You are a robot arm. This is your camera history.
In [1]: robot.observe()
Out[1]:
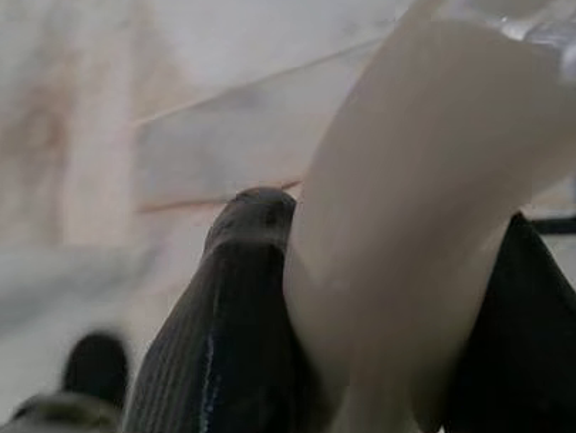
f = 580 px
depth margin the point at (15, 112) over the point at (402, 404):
567 millimetres
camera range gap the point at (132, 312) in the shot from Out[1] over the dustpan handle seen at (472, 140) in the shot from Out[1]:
574 millimetres
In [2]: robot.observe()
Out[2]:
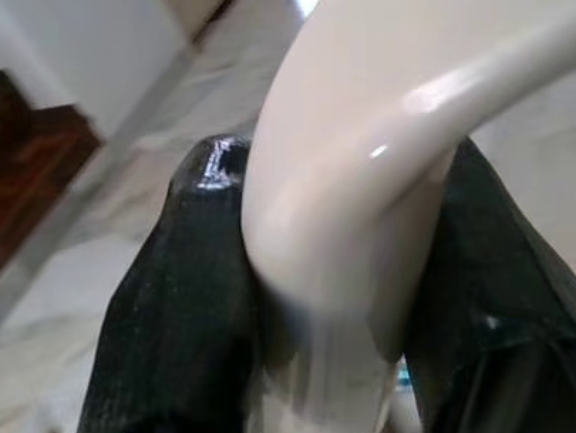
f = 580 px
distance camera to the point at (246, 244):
68 millimetres
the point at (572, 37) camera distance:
76 millimetres
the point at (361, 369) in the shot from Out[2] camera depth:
82 millimetres
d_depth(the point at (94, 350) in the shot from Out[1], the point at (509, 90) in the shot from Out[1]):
535 millimetres
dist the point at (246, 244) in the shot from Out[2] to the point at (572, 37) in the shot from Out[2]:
51 millimetres
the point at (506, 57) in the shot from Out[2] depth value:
80 millimetres
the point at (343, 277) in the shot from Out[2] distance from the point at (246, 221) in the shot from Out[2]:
13 millimetres
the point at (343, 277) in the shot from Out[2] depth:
65 millimetres
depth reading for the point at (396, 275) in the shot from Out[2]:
67 millimetres
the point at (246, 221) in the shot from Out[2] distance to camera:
67 millimetres
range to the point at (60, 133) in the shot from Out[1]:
646 millimetres
